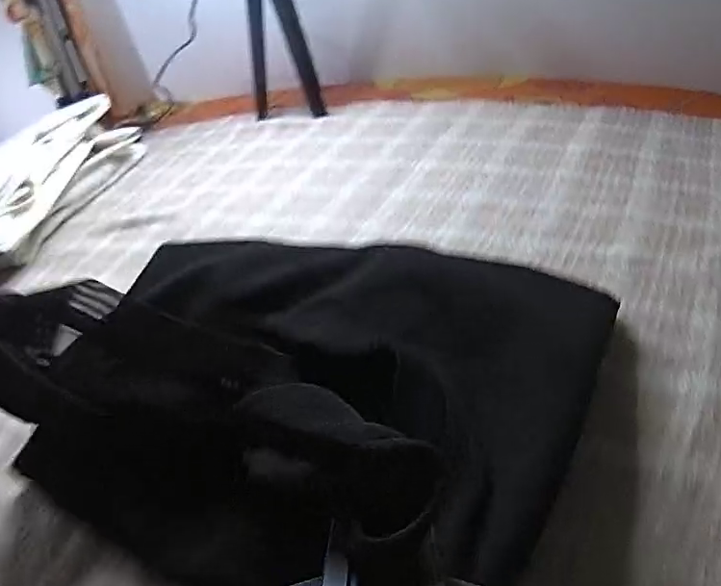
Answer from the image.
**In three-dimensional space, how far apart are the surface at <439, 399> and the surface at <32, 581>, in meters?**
roughly 0.19 metres

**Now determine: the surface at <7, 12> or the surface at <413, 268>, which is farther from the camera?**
the surface at <7, 12>

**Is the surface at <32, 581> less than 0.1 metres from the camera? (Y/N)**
N

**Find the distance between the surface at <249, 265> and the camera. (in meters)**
roughly 0.28 metres

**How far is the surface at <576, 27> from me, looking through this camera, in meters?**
roughly 0.45 metres

